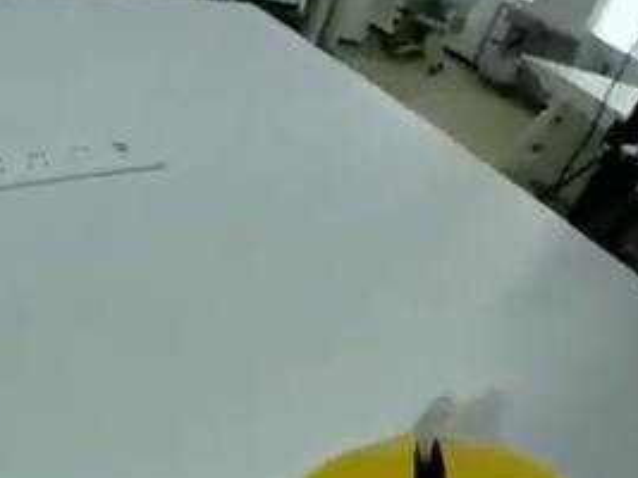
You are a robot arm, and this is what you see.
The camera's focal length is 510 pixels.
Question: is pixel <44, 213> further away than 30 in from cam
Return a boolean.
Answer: False

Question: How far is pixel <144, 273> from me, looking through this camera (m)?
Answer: It's roughly 0.332 m from the lens.

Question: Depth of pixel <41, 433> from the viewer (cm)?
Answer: Roughly 21.8 cm.

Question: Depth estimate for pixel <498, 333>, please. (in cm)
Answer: 38.8 cm from the camera.

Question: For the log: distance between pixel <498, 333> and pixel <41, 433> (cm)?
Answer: About 33.6 cm.

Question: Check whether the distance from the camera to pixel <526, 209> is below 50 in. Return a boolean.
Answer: True

